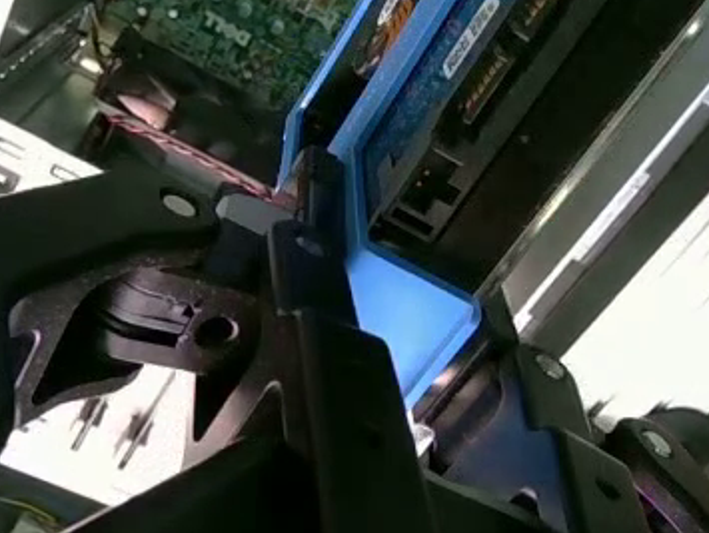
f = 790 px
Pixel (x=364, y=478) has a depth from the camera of 8 cm.
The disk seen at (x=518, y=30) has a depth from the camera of 13 cm.
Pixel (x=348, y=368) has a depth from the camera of 9 cm.
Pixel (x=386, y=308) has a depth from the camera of 14 cm.
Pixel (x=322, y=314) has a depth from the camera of 10 cm.
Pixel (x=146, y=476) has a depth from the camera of 61 cm.
